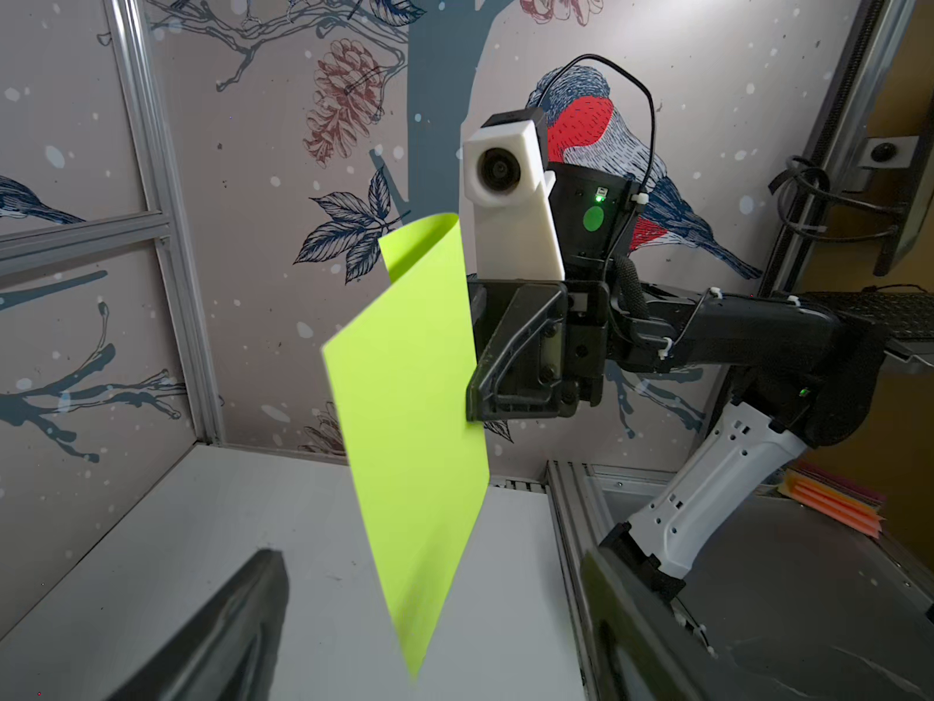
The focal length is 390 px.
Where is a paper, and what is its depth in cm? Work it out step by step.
Pixel: (413, 426)
Endpoints: (385, 237), (432, 636)
Size in the image = √((432 − 385)² + (636 − 237)²) = 402 px
Real size ≈ 13.3 cm
Depth = focal length × real size ÷ size in the image = 390 × 13.3 ÷ 402 = 12.9 cm
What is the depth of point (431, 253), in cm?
11.7
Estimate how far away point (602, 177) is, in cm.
25.8
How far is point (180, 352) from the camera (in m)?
0.764
